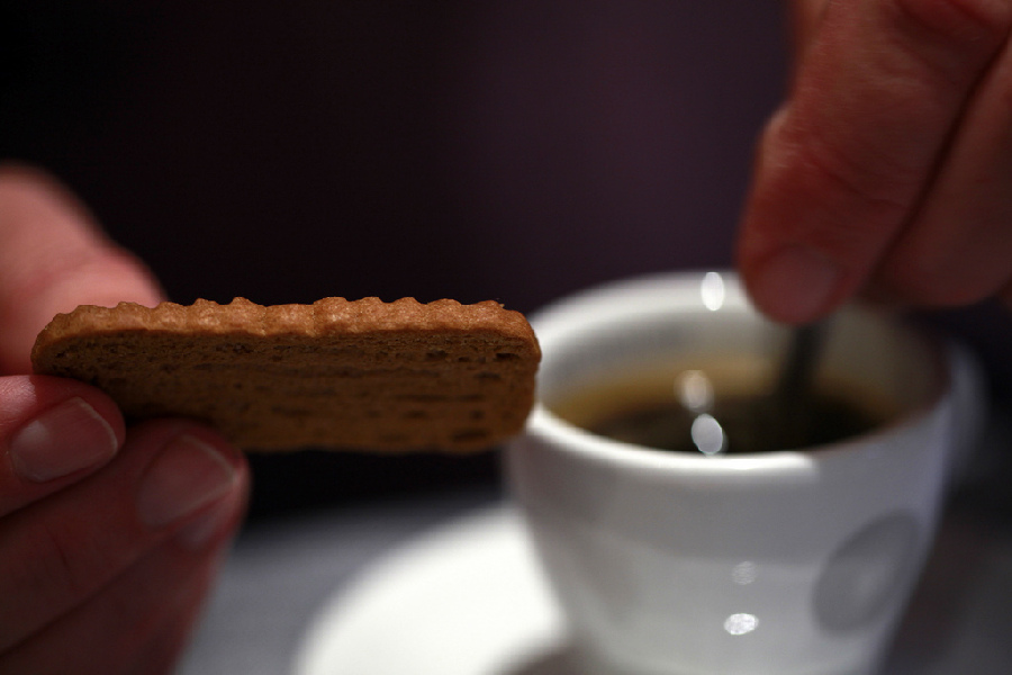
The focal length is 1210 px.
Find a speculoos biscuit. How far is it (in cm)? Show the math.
Position in the image: (310, 370)
Edge pixels: (32, 357), (531, 384)
Size in the image = sqrt((531 - 32)**2 + (384 - 357)**2) = 500 px
Actual size ~ 6.6 cm
Distance from the camera = focal length * actual size / size in the image = 1210 * 6.6 / 500 = 16.0 cm
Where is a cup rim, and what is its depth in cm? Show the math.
Position in the image: (712, 462)
Edge pixels: (536, 402), (931, 422)
Size in the image = sqrt((931 - 536)**2 + (422 - 402)**2) = 396 px
Actual size ~ 6.1 cm
Distance from the camera = focal length * actual size / size in the image = 1210 * 6.1 / 396 = 18.6 cm
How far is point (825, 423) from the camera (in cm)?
22.5
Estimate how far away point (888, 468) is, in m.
0.184
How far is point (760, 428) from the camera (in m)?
0.227
